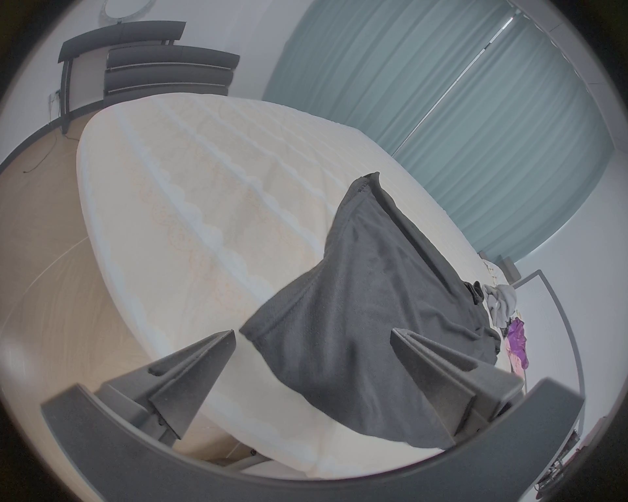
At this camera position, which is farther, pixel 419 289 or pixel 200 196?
pixel 419 289

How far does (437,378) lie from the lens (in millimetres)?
48

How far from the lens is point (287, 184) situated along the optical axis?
195mm

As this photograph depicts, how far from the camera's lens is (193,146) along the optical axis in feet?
0.52

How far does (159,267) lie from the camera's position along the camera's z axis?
8.9 centimetres

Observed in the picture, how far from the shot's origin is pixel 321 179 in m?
0.24

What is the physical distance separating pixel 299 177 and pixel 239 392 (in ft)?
0.76

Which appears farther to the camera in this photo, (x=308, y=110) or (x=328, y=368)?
(x=308, y=110)

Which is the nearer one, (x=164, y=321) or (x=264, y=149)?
(x=164, y=321)

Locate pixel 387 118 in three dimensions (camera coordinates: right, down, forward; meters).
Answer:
(0.639, -1.150, 1.162)

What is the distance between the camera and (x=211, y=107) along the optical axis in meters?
0.23

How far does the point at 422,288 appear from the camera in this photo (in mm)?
215

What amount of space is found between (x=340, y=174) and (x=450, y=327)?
1.042 feet

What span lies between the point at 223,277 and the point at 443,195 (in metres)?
1.76

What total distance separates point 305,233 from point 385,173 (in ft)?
1.68

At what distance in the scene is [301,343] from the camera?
10.1 cm

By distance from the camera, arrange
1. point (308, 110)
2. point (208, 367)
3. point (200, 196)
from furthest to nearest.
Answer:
1. point (308, 110)
2. point (200, 196)
3. point (208, 367)

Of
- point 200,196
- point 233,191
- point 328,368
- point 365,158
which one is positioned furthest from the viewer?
point 365,158

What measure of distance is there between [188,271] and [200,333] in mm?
42

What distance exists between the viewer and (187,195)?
123 mm

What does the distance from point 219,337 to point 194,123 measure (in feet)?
0.95

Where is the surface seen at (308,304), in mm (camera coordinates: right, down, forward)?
(-3, 39, 120)

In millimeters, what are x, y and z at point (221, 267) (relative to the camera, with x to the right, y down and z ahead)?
(-65, 12, 111)
